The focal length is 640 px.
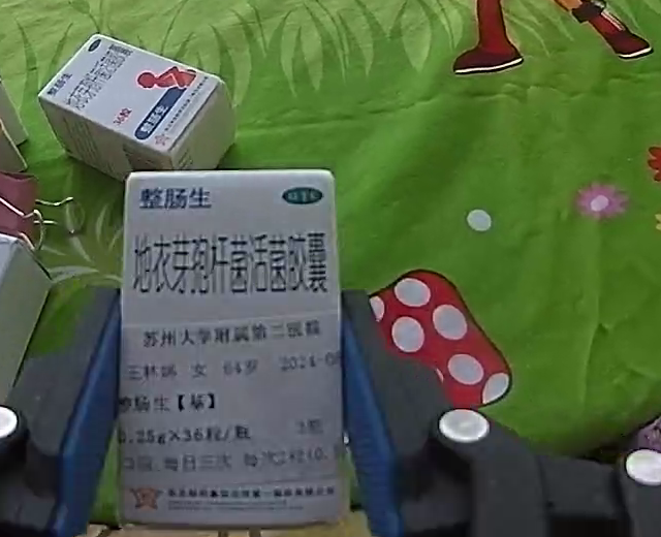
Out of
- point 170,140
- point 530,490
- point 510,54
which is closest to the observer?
point 530,490

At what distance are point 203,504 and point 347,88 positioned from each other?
0.712ft

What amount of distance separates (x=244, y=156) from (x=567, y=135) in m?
0.145

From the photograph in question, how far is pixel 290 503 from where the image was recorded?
4.24 inches

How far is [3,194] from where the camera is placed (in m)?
0.225

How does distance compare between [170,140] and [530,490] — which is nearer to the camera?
[530,490]

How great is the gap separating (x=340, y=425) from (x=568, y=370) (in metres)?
0.140

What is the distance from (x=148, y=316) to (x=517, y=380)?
0.498ft

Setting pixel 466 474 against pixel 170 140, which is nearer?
pixel 466 474

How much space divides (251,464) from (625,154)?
0.230 m

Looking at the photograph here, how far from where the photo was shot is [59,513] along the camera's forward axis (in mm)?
69

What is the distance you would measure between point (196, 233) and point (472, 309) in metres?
0.144

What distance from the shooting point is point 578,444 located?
21.4cm

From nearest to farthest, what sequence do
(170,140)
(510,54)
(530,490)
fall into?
(530,490)
(170,140)
(510,54)

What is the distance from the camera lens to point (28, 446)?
75 mm

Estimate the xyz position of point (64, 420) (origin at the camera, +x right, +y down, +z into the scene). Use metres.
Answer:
(-0.035, 0.022, 0.080)

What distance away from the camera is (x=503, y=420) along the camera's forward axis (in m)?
0.214

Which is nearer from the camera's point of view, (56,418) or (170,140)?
(56,418)

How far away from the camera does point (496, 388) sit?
0.219 meters

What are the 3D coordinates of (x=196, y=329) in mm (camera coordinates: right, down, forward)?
(-23, 11, 111)

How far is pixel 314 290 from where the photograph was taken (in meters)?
0.113

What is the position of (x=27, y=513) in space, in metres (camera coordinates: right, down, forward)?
(-0.035, 0.032, 0.068)

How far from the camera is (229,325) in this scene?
0.111 m
